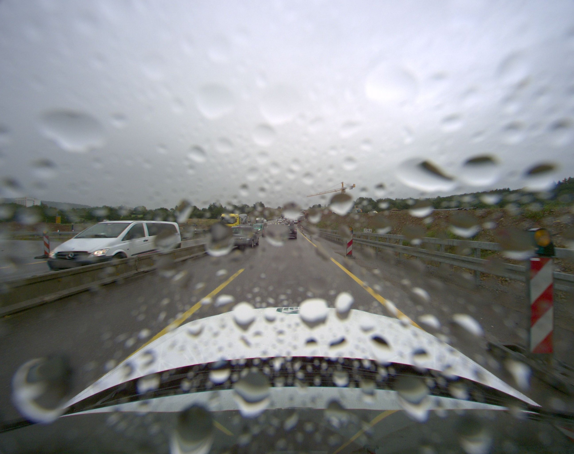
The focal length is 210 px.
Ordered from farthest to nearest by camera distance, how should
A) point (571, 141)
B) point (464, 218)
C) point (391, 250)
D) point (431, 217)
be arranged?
point (431, 217), point (464, 218), point (391, 250), point (571, 141)

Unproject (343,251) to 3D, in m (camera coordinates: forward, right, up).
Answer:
(10.57, 2.57, -1.25)

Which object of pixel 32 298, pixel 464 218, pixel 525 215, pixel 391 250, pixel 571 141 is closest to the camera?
pixel 571 141

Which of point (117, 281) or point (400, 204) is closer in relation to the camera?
point (117, 281)

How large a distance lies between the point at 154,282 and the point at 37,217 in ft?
31.8

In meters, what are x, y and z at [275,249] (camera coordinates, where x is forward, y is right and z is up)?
(14.65, -1.06, -1.58)

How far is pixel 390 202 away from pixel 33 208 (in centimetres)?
2026

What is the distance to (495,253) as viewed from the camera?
8.34 feet

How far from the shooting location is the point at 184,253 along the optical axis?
9.59m

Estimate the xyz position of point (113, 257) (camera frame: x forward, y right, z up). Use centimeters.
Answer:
(742, -612, -109)

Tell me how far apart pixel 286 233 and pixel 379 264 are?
698 inches

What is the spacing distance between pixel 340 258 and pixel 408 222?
1587cm

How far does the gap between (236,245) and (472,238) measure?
14.6 meters

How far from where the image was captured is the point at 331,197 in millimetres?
10701

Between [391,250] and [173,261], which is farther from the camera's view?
[391,250]

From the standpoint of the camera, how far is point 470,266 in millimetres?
2650

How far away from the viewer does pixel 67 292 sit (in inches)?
188

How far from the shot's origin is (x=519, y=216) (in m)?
12.3

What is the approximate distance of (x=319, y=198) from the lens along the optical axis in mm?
29985

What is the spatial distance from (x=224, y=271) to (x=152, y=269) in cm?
264

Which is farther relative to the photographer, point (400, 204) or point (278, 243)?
point (278, 243)

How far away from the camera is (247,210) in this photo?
14.2 meters

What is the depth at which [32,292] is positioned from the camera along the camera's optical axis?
165 inches
